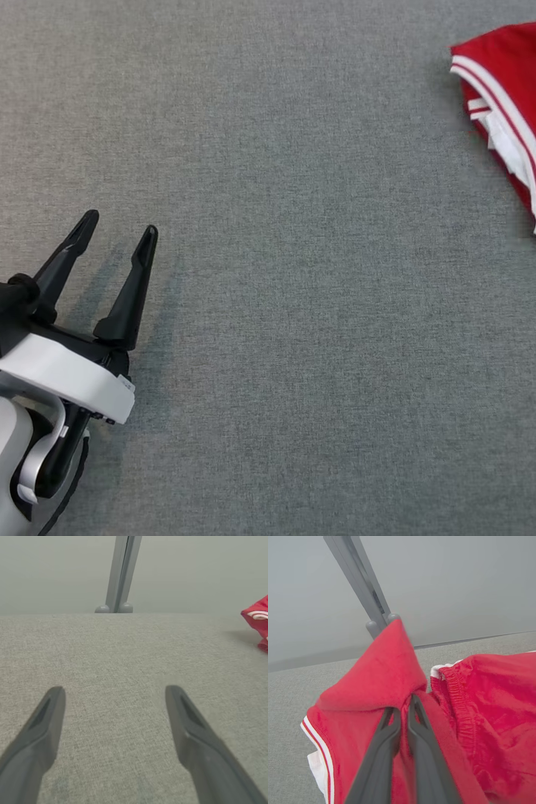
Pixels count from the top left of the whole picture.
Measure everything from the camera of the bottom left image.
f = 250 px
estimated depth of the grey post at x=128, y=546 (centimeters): 58.4
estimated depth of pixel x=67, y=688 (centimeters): 20.1
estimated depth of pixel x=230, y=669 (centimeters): 27.5
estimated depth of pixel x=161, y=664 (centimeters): 25.4
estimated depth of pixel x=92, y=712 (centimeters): 18.8
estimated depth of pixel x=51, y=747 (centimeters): 8.3
